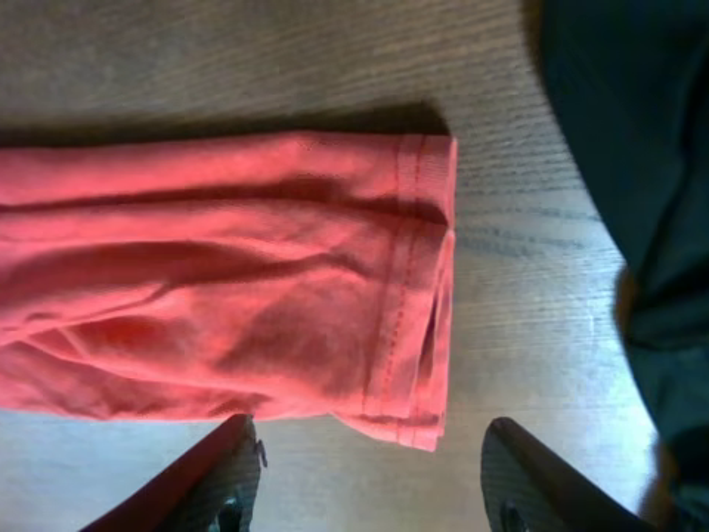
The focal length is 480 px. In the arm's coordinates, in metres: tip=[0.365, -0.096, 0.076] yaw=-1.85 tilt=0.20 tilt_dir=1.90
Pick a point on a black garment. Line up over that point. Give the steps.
Black garment: pixel (696, 83)
Spot straight below the gripper: (401, 285)
Gap right in the image ≈ 0.069 m
Gap up in the image ≈ 0.057 m
Image right, in the arm's axes = (cos(yaw), sin(yaw)) = (cos(-1.85), sin(-1.85)) = (-0.276, -0.961)
Image up, in the arm's axes = (-sin(yaw), cos(yaw)) = (0.961, -0.276)
Move = gap right · image right + gap up · image up = 0.069 · (-0.276, -0.961) + 0.057 · (0.961, -0.276) = (0.036, -0.082) m
Goal = tip + move = (0.365, -0.096) + (0.036, -0.082) = (0.401, -0.178) m
Distance to move = √(0.036² + (-0.082)²) = 0.090 m
Lined up to begin with (within 0.02 m)? 0.090 ≥ 0.02, so no
